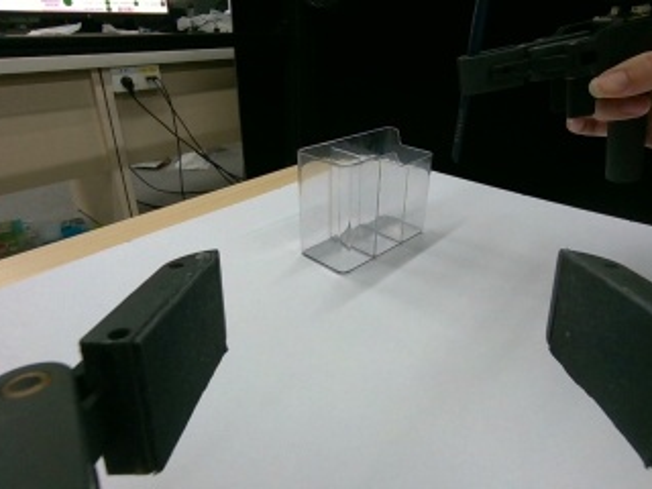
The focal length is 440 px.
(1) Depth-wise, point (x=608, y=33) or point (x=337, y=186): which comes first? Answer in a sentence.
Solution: Comparing point (x=608, y=33) with point (x=337, y=186), the nearer to the camera is point (x=608, y=33).
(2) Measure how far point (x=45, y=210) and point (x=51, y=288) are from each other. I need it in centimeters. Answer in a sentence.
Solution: The distance of point (x=45, y=210) from point (x=51, y=288) is about 182 centimeters.
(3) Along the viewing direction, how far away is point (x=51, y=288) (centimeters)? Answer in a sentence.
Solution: By my estimate, point (x=51, y=288) is 38 centimeters from the camera.
